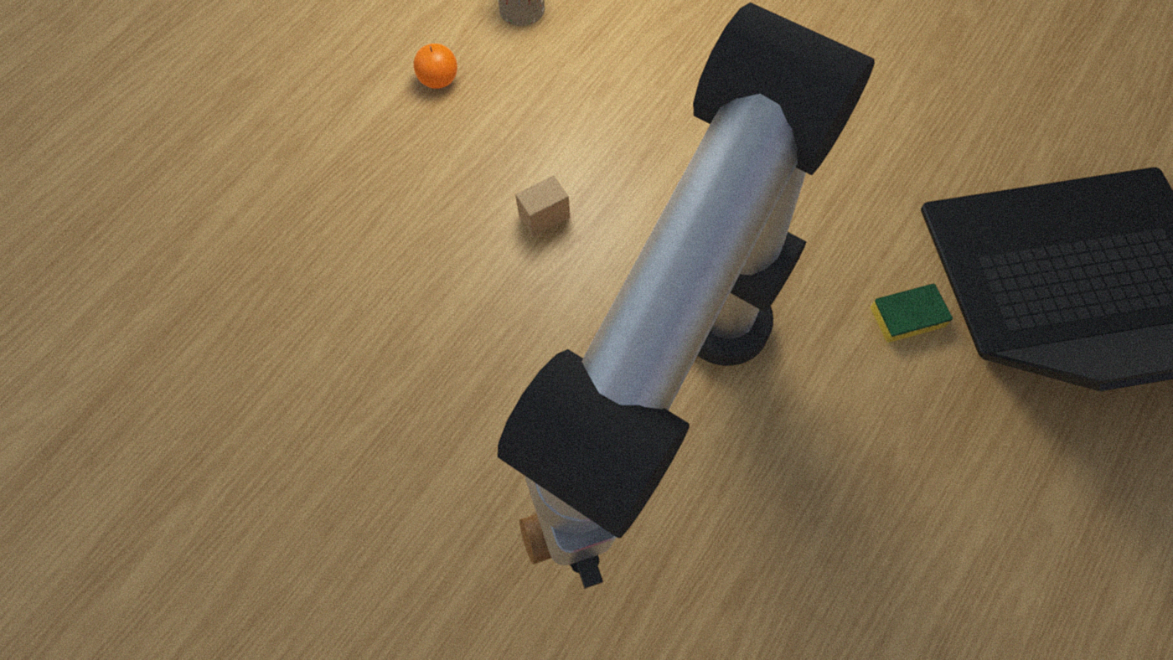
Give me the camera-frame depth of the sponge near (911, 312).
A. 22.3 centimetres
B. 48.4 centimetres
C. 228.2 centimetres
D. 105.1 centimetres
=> D.
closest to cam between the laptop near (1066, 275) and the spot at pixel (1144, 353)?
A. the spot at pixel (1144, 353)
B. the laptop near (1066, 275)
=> A.
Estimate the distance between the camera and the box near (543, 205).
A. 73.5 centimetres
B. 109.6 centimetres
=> B.
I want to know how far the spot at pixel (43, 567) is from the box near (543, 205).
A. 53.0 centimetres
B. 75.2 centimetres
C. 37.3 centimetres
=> B.
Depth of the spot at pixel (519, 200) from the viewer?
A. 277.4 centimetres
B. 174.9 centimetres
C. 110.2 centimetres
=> C.
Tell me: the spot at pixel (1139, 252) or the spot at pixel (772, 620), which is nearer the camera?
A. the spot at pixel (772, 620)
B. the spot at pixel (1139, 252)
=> A.
